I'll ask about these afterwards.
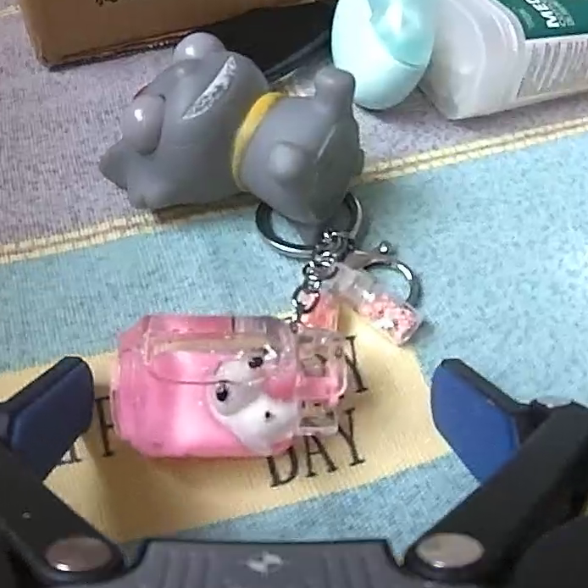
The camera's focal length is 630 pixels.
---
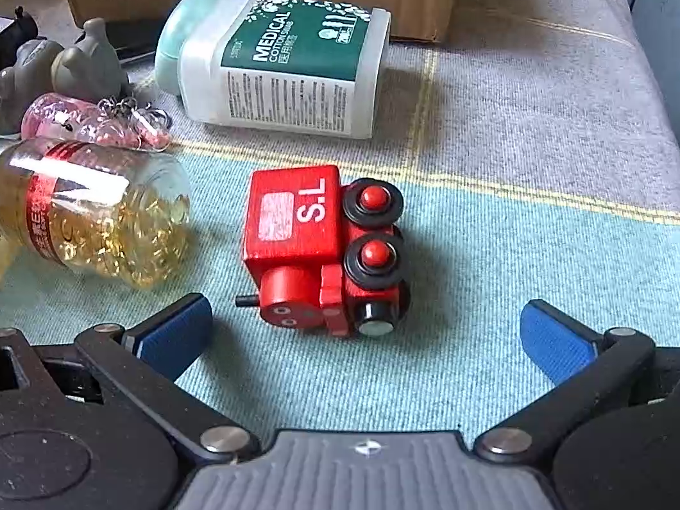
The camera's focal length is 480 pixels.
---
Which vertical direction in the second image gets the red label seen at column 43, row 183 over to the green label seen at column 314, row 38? Up
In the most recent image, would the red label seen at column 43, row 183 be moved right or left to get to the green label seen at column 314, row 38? Right
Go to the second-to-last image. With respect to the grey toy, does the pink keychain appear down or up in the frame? Down
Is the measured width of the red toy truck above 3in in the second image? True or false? False
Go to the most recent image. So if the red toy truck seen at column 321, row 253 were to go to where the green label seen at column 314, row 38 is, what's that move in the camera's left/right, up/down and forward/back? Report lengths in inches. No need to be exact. Left by 0in / up by 3in / forward by 2in
